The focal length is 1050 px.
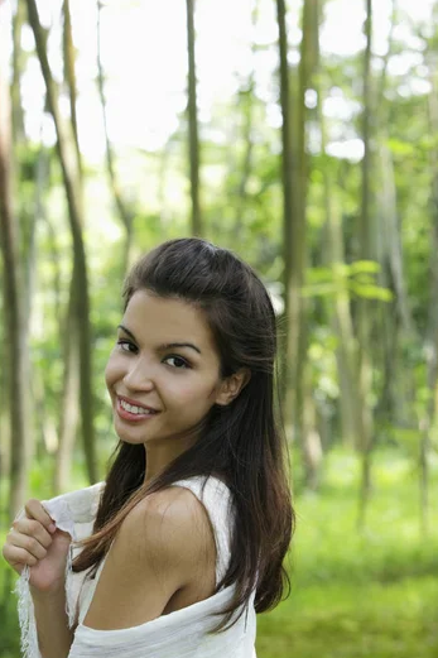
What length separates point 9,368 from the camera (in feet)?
11.9

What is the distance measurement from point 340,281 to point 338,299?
3309mm

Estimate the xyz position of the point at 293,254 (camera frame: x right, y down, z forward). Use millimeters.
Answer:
(283, -283, 4007)

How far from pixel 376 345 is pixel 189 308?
13178 mm

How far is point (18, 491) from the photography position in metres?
3.84

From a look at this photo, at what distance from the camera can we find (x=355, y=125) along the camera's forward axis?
36.8ft

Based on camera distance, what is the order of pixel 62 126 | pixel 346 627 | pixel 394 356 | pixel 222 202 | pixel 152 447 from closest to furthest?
pixel 152 447 → pixel 62 126 → pixel 346 627 → pixel 394 356 → pixel 222 202

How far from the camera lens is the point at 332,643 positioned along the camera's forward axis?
4256 mm

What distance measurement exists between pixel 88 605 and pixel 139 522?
0.69ft

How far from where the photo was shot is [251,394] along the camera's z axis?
1.60m

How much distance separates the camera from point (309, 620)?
15.3ft

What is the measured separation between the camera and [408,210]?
579 inches

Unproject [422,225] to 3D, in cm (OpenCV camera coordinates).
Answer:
(272, -139, 1413)

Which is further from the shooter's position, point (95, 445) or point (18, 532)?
point (95, 445)

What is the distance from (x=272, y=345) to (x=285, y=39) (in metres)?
2.11

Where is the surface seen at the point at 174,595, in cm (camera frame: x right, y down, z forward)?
(-6, 36, 140)

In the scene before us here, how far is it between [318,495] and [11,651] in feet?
15.1

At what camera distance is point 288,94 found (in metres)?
3.55

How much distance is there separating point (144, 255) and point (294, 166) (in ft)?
7.74

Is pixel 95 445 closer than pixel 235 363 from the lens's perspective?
No

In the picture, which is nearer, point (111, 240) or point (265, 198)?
point (265, 198)

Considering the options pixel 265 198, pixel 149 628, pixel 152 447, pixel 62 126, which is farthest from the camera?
pixel 265 198

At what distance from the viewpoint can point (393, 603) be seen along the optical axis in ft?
16.1
